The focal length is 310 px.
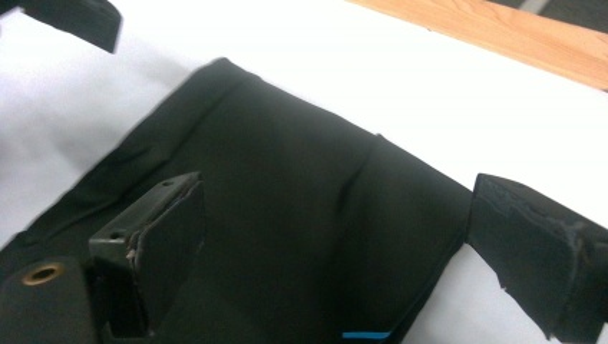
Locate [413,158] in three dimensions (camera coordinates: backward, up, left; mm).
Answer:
(-186, 8, -66)

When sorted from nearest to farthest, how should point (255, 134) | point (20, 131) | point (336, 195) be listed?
1. point (336, 195)
2. point (255, 134)
3. point (20, 131)

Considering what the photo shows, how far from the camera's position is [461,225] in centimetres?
16.1

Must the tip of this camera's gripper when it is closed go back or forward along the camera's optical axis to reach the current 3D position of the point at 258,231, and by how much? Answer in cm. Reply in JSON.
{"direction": "forward", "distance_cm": 5.9}

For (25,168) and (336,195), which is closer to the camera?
(336,195)

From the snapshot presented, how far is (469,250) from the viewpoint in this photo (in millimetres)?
160

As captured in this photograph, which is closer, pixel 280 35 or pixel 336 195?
pixel 336 195

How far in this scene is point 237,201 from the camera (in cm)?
18.3

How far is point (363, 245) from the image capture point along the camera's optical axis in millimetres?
161

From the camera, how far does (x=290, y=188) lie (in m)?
0.184

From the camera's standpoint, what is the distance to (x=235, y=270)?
0.162 m

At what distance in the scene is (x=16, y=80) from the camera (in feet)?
0.906

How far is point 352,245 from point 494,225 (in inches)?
3.40

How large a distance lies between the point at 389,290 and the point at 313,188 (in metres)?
0.068

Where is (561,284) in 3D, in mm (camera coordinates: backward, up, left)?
(-63, -23, -52)

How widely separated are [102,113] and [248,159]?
13.7cm

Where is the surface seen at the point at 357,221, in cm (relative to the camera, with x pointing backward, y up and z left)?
(-16.9, -2.7, -2.9)

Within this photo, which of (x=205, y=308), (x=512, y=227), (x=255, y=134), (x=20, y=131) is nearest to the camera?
(x=512, y=227)

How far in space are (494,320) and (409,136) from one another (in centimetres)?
11.1

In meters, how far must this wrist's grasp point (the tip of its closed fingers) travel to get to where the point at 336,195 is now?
0.067

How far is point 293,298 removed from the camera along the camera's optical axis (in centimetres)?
15.2

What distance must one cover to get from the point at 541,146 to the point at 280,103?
0.169m

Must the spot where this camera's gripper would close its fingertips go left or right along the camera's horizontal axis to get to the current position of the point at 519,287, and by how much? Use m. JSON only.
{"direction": "right", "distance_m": 0.043}

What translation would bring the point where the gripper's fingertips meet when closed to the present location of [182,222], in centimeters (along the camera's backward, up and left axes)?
(3.3, -0.6, 3.9)

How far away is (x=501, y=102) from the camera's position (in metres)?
0.212

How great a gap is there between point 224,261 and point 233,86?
0.129 metres
